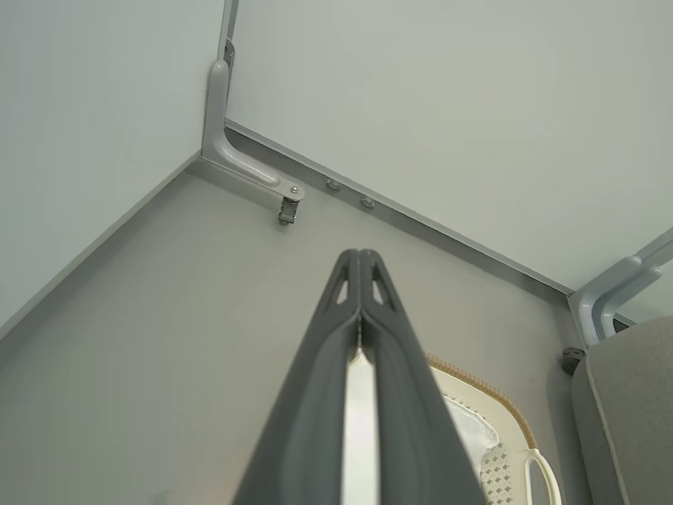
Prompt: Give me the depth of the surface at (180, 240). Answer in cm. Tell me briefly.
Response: The depth of the surface at (180, 240) is 61.0 centimeters.

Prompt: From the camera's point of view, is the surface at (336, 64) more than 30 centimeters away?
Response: yes

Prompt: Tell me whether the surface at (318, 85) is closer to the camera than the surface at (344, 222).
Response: yes

